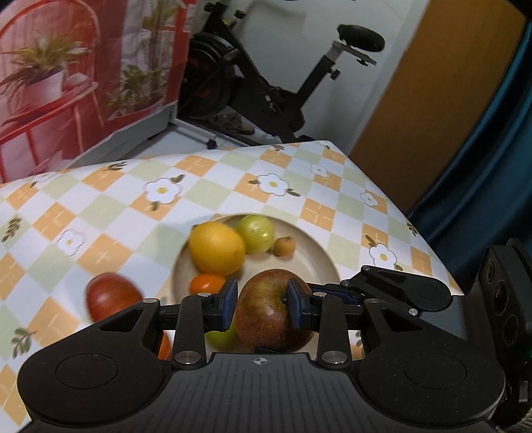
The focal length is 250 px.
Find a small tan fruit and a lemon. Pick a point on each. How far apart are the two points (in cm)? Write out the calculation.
Small tan fruit: pixel (284, 245), depth ≈ 30.7 cm
Lemon: pixel (218, 248), depth ≈ 24.5 cm
Gap across the image ≈ 7.2 cm
Depth gap = 30.7 − 24.5 = 6.2 cm
Straight-line distance = √(gap across the image² + depth gap²) = √(7.2² + 6.2²) = 9.5 cm
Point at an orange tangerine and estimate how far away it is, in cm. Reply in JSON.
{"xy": [206, 283], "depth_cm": 23.5}
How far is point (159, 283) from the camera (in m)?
0.258
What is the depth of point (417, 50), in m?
0.488
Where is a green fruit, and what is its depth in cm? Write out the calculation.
Location: (256, 233)
Opposite edges: (248, 215), (266, 251)
Size in pixels = √((266 − 248)² + (251 − 215)²) = 40 px
True size ≈ 4.8 cm
Distance = focal length × true size ÷ size in pixels = 250 × 4.8 ÷ 40 = 30.0 cm
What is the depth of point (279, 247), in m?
0.308
